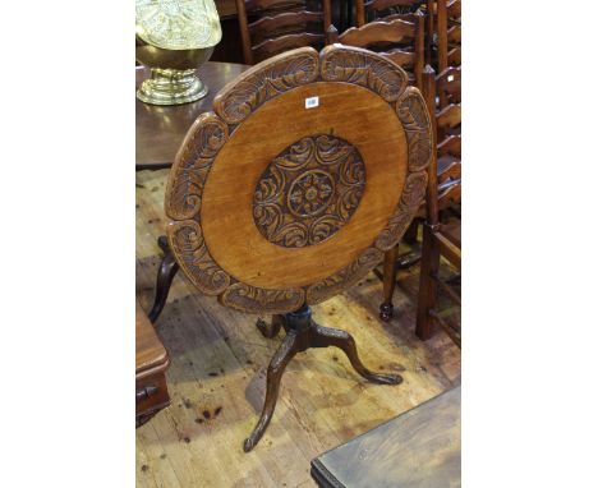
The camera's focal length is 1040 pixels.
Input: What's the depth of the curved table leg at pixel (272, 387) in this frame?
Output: approx. 292.5cm
